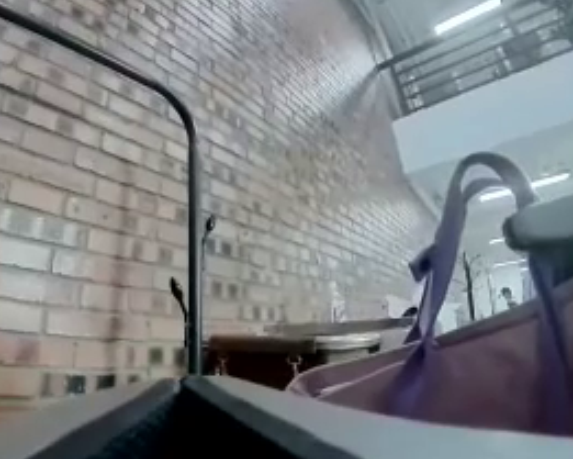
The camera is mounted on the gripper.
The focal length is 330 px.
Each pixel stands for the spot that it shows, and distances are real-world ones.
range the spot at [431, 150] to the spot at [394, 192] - 1.0 meters
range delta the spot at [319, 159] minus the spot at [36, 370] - 1.3 meters
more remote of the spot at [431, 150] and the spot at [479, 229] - the spot at [479, 229]
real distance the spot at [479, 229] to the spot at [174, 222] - 5.5 meters
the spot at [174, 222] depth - 0.8 meters
